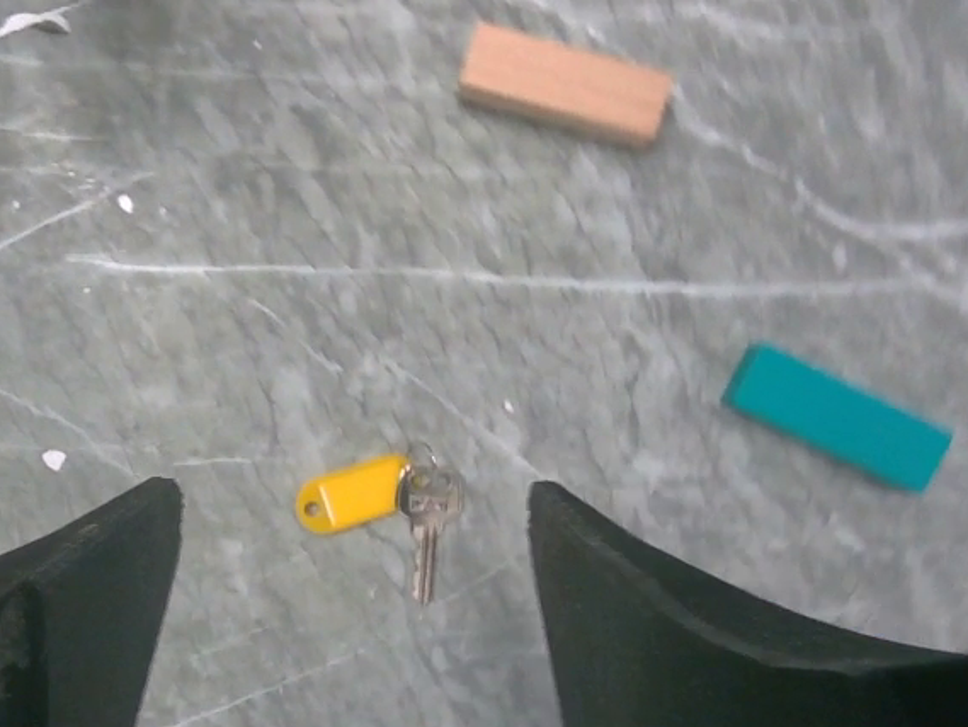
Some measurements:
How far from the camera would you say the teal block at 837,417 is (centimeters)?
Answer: Approximately 26.5 centimeters
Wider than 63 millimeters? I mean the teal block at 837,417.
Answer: No
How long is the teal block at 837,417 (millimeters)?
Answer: Approximately 79 millimeters
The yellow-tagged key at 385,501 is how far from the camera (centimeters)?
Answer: Approximately 28.4 centimeters
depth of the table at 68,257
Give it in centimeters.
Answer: Approximately 29.7 centimeters
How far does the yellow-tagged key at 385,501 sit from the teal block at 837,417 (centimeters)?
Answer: Approximately 16.7 centimeters
